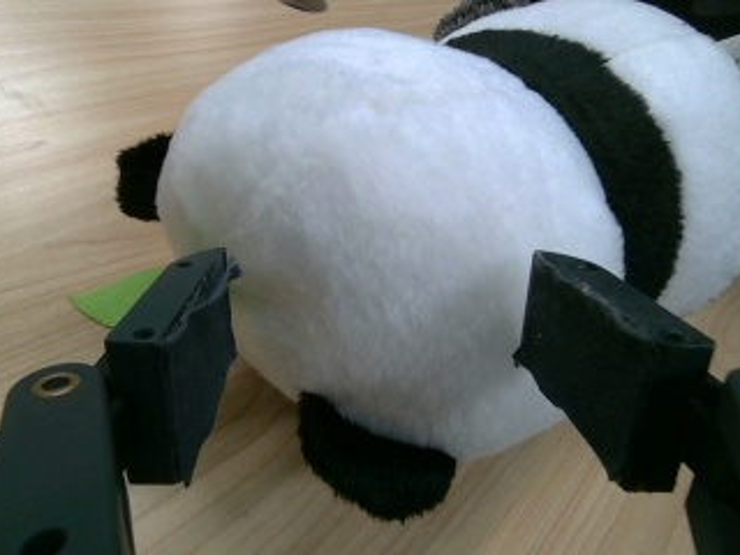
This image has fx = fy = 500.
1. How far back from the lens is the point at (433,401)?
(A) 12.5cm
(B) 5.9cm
A
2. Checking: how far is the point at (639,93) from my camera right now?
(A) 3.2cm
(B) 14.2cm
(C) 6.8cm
B
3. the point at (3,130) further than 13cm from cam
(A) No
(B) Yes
B
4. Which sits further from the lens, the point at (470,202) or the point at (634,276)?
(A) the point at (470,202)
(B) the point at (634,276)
B
